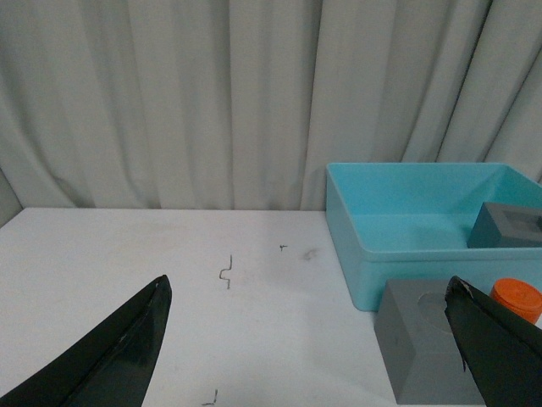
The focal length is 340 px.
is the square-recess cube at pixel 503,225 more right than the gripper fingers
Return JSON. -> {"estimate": true}
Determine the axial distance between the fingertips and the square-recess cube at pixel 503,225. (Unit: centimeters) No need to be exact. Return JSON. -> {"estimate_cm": 29}
